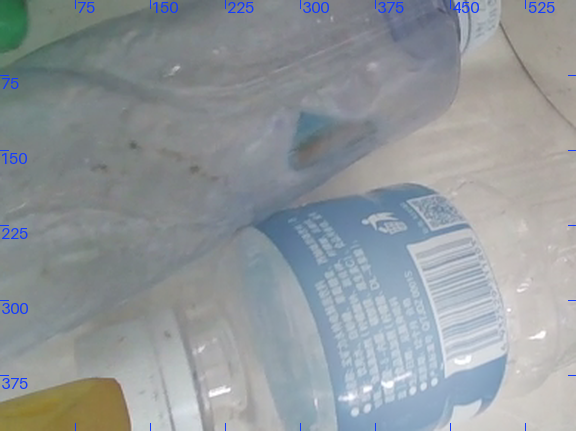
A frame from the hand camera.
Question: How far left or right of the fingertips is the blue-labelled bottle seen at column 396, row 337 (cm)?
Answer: right by 0.4 cm

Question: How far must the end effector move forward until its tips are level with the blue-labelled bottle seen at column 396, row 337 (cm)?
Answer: 2.5 cm

